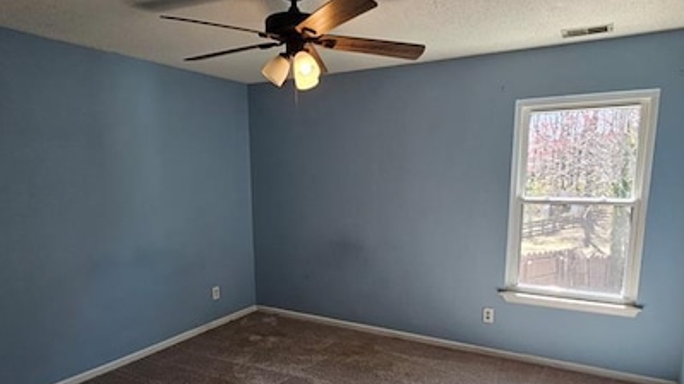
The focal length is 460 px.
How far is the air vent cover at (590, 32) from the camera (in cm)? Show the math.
Endpoints: (561, 34), (614, 28)
True size ≈ 33.4 cm
Apparent size = sqrt((614 - 561)^2 + (34 - 28)^2) = 53 px
Distance from the camera = focal length * true size / apparent size = 460 * 33.4 / 53 = 289.9 cm
